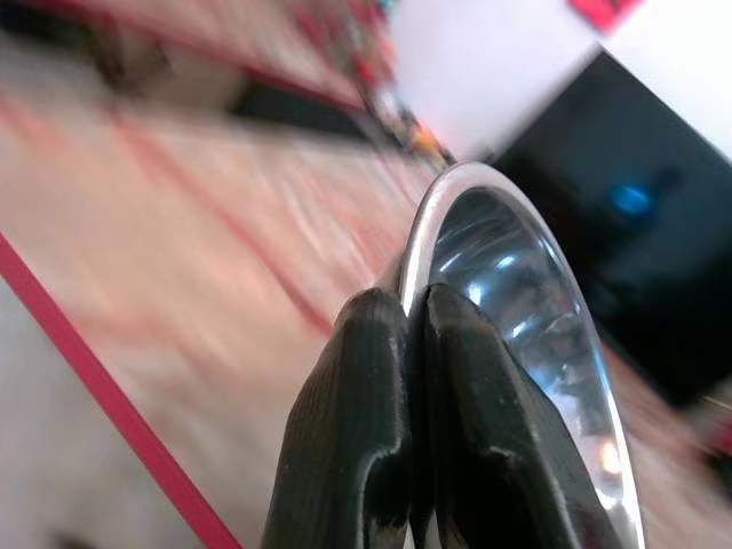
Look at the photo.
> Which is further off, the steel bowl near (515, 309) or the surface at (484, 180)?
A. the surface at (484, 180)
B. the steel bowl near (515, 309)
B. the steel bowl near (515, 309)
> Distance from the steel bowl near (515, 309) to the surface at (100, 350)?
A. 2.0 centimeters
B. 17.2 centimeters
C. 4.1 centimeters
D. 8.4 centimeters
B. 17.2 centimeters
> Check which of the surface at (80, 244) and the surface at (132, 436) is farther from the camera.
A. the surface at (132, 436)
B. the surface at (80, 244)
B. the surface at (80, 244)
